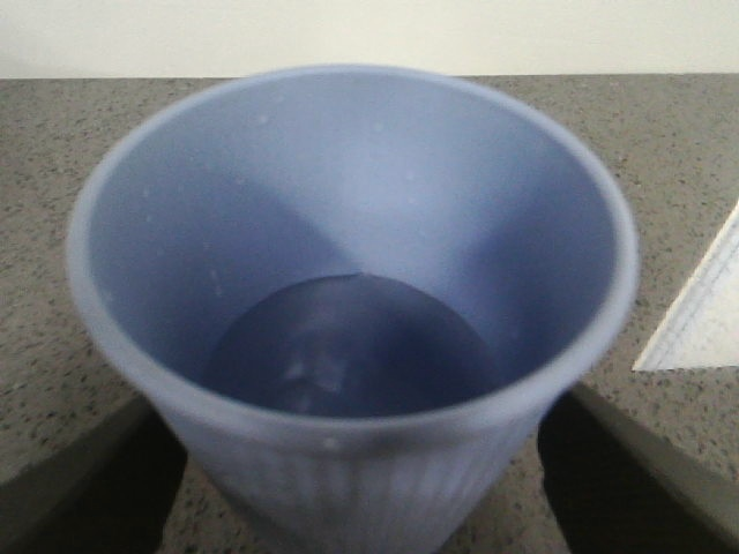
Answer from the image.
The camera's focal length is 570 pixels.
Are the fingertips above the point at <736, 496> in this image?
Yes.
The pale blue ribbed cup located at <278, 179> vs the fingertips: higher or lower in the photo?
In the photo, the pale blue ribbed cup located at <278, 179> appears higher than the fingertips.
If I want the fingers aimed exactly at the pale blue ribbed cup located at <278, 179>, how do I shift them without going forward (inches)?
About 0.8 in to the left and 1.8 in up.
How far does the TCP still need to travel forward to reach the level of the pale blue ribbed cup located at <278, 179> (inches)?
Around 0.6 in forward.
